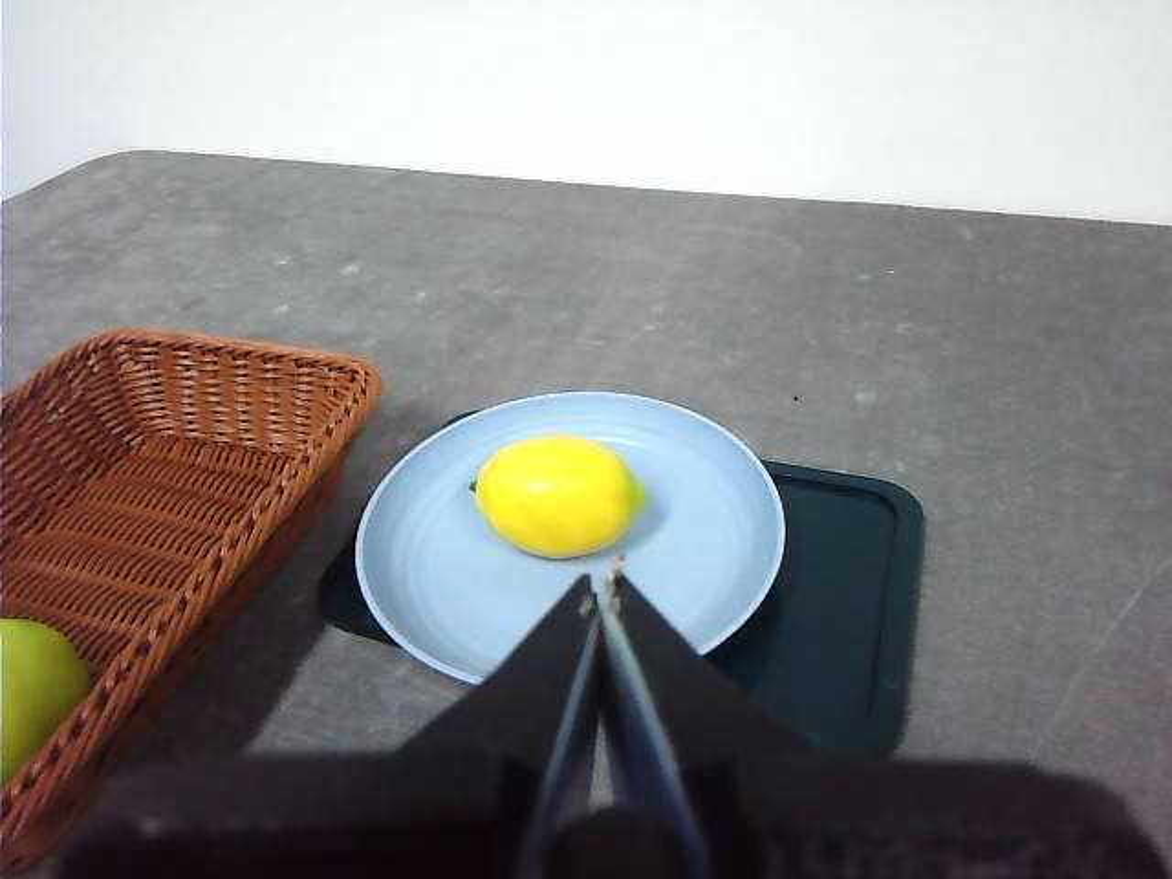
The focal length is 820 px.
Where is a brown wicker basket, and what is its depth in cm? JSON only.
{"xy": [173, 458], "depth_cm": 46.5}
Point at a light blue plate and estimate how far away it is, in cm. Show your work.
Position in the image: (449, 590)
Opposite edges: (357, 559), (779, 502)
Apparent size = √((779 − 357)² + (559 − 502)²) = 426 px
Actual size ≈ 19.4 cm
Depth = focal length × actual size ÷ apparent size = 820 × 19.4 ÷ 426 = 37.3 cm
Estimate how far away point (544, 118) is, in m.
0.74
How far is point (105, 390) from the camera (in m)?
0.47
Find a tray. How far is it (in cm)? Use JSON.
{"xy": [819, 658], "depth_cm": 34.8}
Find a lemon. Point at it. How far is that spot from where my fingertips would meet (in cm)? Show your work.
Where the fingertips would meet: pixel (607, 635), depth ≈ 12.3 cm
Lemon: pixel (559, 495), depth ≈ 36.2 cm
Forward = object depth − fingertip depth = 36.2 − 12.3 = 23.9 cm
Right of the fingertips ≈ -1.9 cm
Down from the fingertips ≈ -0.4 cm
Total distance = √(forward² + right² + down²) = √(23.9² + (-1.9)² + (-0.4)²) = 24.0 cm
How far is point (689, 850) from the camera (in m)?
0.07
